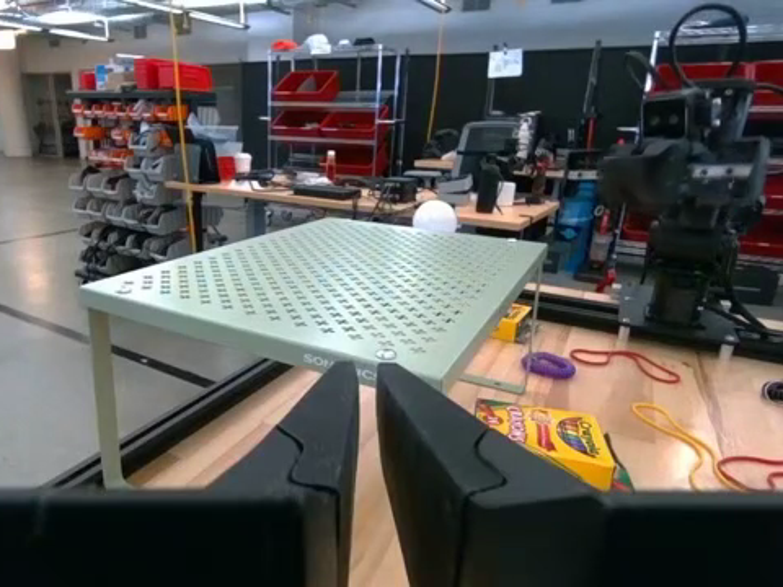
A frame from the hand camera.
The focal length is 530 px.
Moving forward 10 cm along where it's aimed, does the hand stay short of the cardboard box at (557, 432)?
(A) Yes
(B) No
A
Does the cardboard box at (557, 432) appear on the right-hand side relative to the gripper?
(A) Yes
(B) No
A
